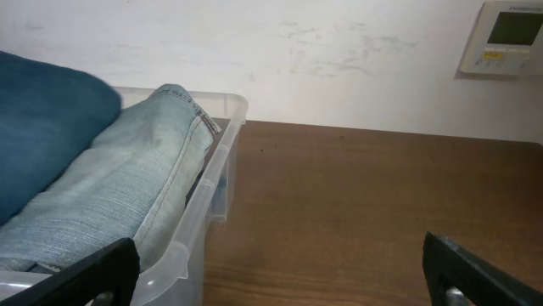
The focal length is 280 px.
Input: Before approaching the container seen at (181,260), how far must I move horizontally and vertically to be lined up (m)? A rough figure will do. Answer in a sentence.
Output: In the plane at right angles to the fingers, the tool must move to align with the container seen at (181,260) by 0.04 m left and 0.04 m down.
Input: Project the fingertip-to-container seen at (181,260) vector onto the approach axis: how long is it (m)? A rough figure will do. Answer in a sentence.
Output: The container seen at (181,260) lies ahead of the gripper tips, along the gripper axis, by 0.03 m.
